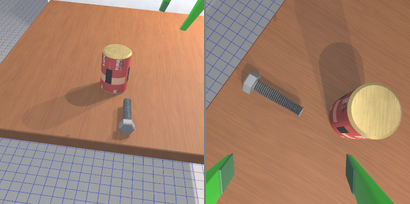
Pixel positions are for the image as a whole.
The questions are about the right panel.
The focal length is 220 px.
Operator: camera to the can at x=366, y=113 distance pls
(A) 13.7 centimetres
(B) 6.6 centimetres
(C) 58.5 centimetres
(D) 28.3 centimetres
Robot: D
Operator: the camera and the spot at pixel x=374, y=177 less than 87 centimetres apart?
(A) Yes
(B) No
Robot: A
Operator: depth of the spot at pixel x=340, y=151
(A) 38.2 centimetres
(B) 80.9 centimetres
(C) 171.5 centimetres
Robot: A
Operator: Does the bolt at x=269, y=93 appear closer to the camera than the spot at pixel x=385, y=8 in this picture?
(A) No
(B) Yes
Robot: B
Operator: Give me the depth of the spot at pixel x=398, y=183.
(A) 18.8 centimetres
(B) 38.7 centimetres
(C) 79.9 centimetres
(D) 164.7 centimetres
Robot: B
